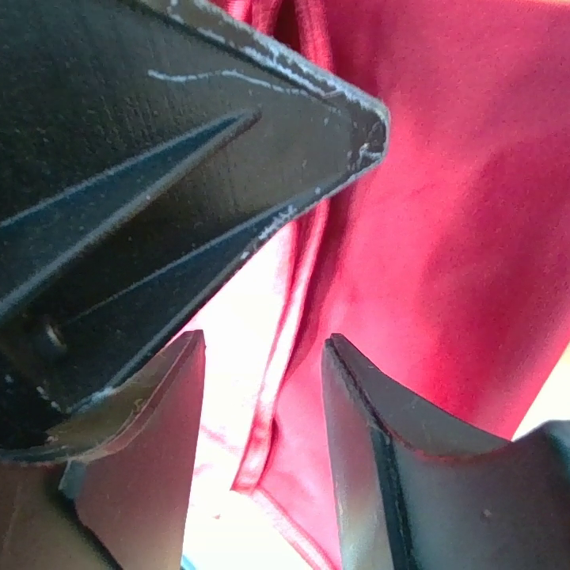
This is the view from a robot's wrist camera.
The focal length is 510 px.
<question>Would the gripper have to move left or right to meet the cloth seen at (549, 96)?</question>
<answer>I'm going with right.</answer>
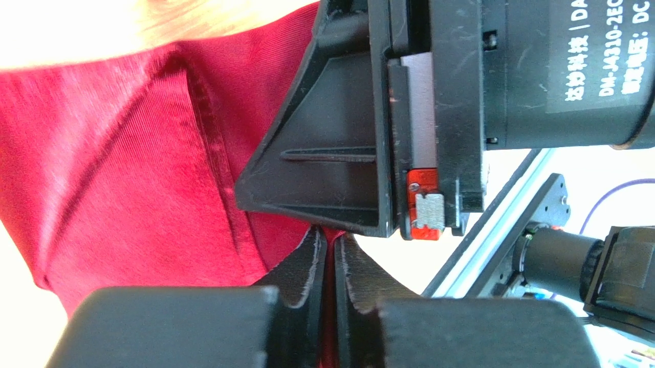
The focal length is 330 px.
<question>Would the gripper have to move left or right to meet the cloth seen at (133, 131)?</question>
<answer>I'm going with left.</answer>
